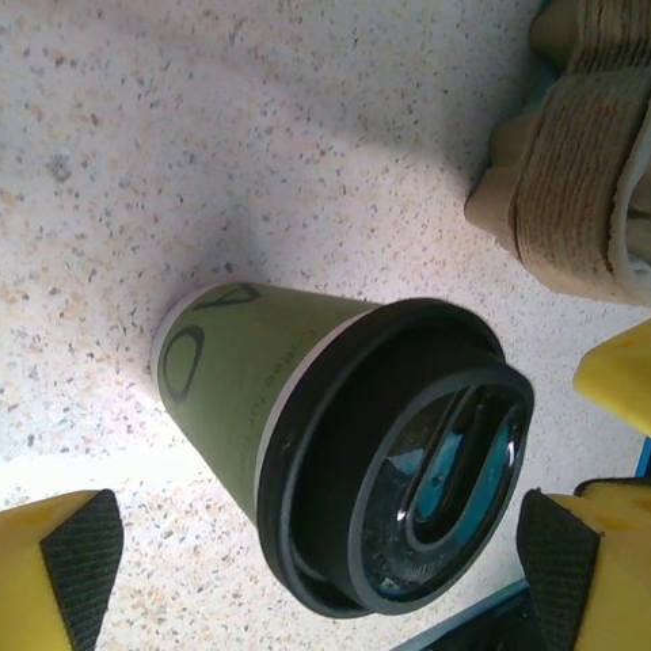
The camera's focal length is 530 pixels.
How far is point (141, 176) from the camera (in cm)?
18.8
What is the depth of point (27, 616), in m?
0.07
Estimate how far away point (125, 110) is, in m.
0.18
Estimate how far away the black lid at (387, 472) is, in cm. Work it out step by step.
Physical span ≈ 8.4 cm
Endpoints: (318, 610), (468, 312)
Span in pixels = √((468 - 318)² + (610 - 312)²) = 334 px
Distance = focal length × physical span / span in pixels = 530 × 8.4 / 334 = 13.3 cm
